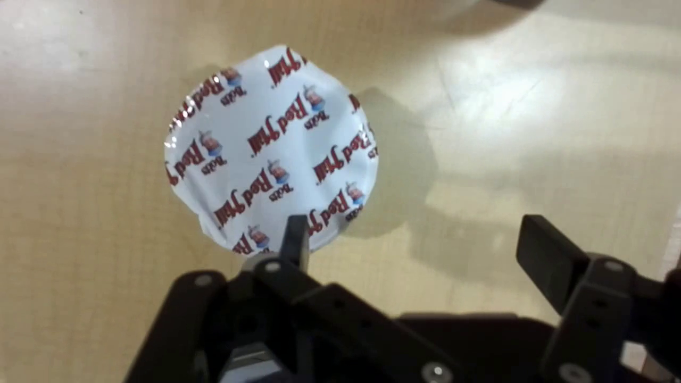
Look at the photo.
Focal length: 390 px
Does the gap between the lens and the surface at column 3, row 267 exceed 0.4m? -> no
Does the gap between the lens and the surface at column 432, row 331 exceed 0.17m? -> no
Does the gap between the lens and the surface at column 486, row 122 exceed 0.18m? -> yes
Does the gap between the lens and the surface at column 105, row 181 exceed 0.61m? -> no
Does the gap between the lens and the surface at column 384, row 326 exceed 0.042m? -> yes
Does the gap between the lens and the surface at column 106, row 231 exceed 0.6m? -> no
